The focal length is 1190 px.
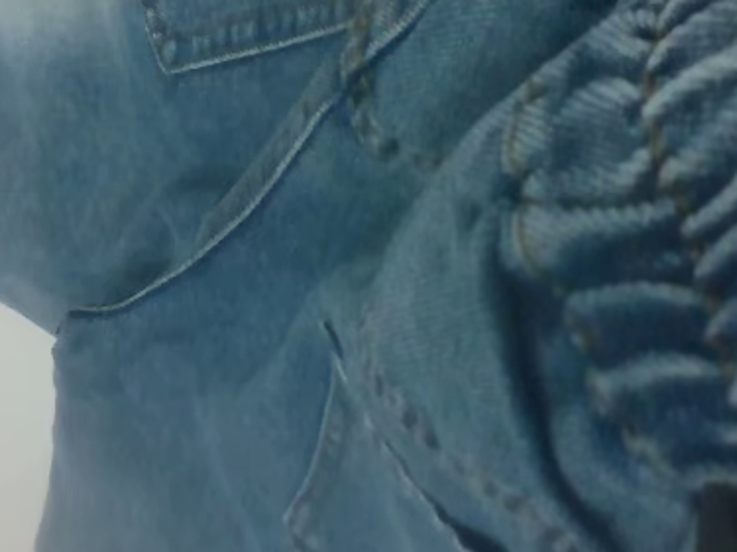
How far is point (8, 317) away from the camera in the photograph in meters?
0.504

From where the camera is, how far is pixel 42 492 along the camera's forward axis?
1.661 feet

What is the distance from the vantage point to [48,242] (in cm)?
40.2

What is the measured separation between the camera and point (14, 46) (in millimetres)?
401

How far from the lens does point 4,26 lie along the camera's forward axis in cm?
40.3

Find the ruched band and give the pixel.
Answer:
(718, 205)

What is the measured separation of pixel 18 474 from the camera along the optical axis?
52.5 centimetres

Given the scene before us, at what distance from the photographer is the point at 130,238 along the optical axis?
0.360m

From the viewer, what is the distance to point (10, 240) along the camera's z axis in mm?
424
